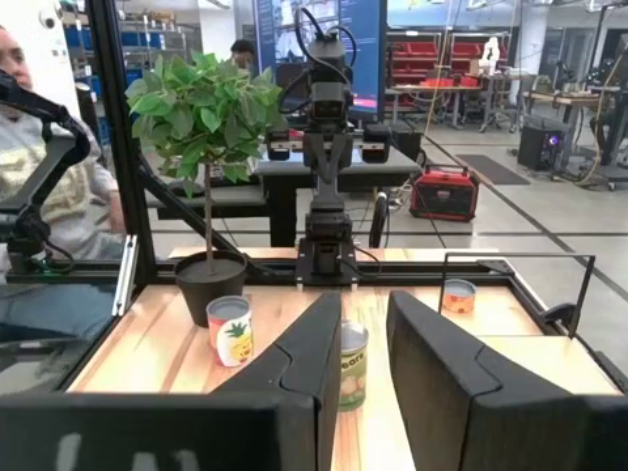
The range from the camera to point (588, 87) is 179 in.
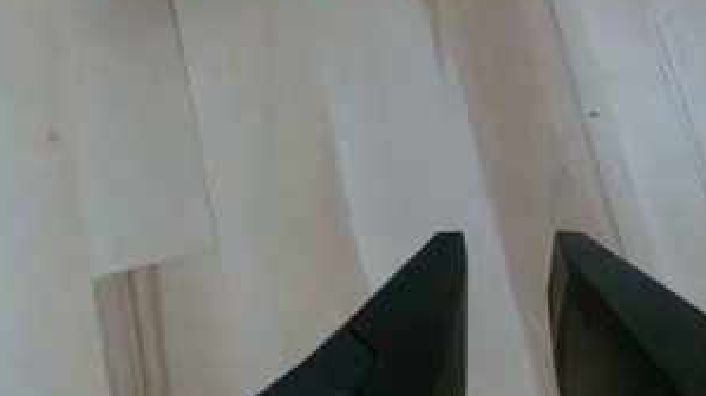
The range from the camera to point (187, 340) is 10 in.
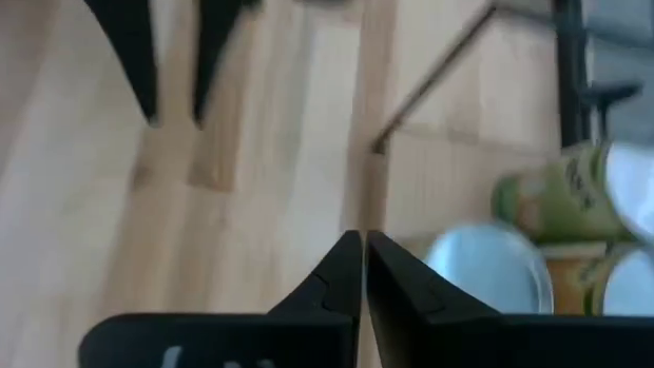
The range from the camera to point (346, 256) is 3 in.
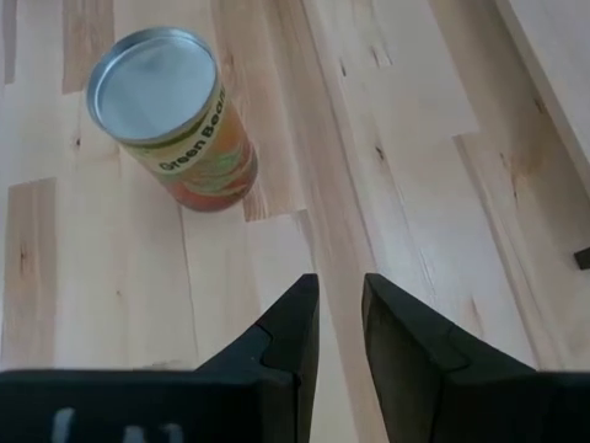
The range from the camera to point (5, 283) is 11 in.
